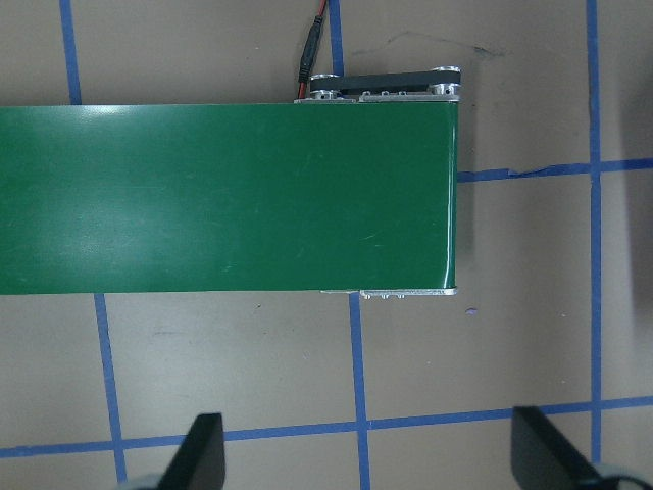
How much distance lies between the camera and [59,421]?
464 millimetres

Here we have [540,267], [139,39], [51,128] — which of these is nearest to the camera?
[51,128]

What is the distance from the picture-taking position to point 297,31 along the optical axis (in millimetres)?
425

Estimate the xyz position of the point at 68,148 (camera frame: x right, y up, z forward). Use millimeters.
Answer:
(-206, 73, 368)

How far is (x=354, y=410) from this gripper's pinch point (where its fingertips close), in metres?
0.330

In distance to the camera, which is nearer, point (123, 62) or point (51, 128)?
point (51, 128)

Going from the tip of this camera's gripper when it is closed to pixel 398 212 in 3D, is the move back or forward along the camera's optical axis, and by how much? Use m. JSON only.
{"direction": "forward", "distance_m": 0.221}

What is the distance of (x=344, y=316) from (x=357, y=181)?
0.481 ft

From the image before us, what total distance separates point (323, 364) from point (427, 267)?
0.154m

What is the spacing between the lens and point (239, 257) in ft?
1.249

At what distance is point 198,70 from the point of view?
426 mm

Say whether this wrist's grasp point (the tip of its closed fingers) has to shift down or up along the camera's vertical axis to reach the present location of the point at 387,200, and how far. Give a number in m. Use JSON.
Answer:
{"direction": "up", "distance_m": 0.093}

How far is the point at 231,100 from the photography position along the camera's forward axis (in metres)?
0.430

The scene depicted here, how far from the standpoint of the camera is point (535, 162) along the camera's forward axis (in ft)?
1.462

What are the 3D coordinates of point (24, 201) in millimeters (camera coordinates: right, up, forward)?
(-243, 32, 370)

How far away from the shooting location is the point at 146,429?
467 mm

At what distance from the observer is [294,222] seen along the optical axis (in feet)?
1.243

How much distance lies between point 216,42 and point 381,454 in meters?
0.427

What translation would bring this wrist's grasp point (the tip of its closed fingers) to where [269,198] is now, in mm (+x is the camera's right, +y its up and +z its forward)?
(-61, 95, 217)

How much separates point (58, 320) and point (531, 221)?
1.518 feet

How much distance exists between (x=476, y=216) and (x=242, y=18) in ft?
0.926

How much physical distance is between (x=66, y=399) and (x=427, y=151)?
1.360ft

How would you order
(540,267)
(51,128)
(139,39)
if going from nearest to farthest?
(51,128), (139,39), (540,267)

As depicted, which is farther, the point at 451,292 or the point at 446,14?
the point at 446,14

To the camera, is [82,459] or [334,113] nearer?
[334,113]

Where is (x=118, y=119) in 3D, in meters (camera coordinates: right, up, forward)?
(-0.166, 0.095, 0.367)

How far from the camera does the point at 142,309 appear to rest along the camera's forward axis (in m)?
0.451
